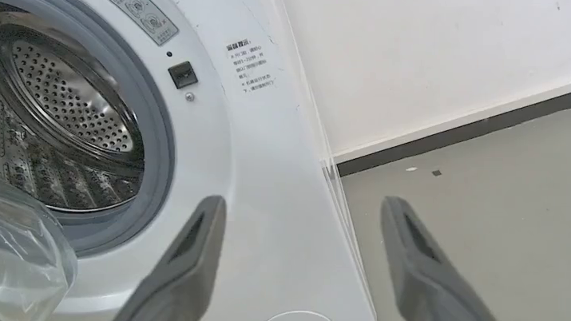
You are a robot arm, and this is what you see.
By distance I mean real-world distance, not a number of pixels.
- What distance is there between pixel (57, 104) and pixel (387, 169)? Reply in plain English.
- As the crow flies, pixel (57, 104) to pixel (387, 169) is 75.1 centimetres.
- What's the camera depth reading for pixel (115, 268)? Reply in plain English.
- Pixel (115, 268) sits 50.6 centimetres from the camera.
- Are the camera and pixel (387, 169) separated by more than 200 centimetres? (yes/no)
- No.
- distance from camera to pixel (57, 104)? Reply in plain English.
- Relative to the camera, pixel (57, 104) sits at a depth of 80.0 centimetres.
